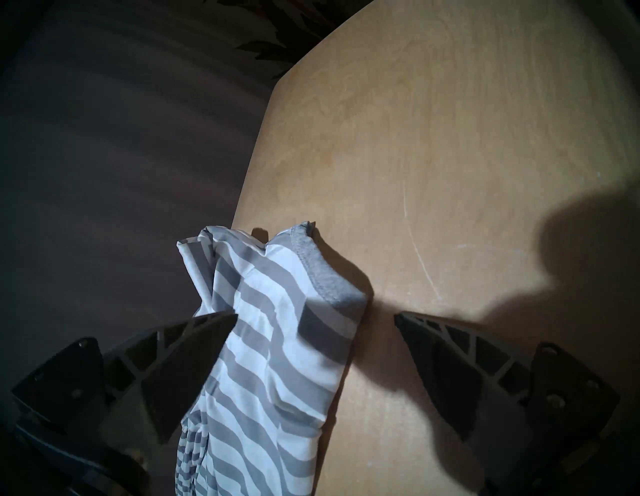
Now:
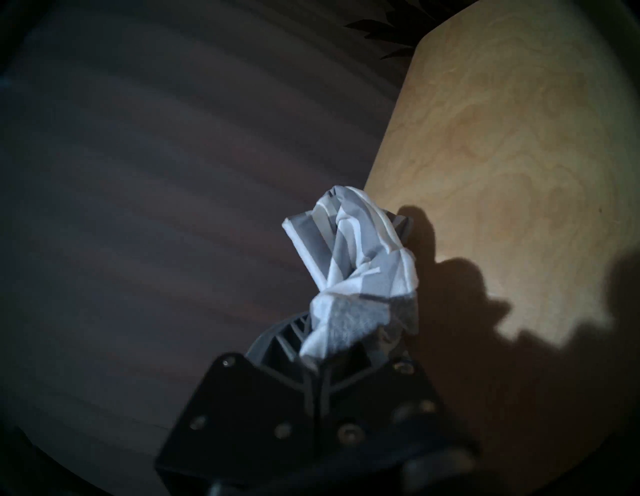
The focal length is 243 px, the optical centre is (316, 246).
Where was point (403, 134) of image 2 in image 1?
[254, 175]
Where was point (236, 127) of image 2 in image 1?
[138, 155]
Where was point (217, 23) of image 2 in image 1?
[116, 57]
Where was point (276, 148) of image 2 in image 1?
[180, 171]
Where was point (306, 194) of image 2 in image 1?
[214, 209]
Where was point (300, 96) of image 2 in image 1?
[198, 119]
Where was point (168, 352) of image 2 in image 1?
hidden
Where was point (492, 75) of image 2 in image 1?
[296, 134]
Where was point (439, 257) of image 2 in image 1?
hidden
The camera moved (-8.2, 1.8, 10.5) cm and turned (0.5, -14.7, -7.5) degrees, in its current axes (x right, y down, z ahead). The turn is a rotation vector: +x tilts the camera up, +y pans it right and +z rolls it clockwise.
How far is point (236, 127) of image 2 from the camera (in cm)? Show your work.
In image 1: (138, 155)
Lens distortion: too large to triangulate
Depth by eye ≈ 68.7 cm
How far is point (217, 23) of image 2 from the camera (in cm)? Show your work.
In image 1: (116, 57)
Lens distortion: too large to triangulate
Depth by eye ≈ 63.0 cm
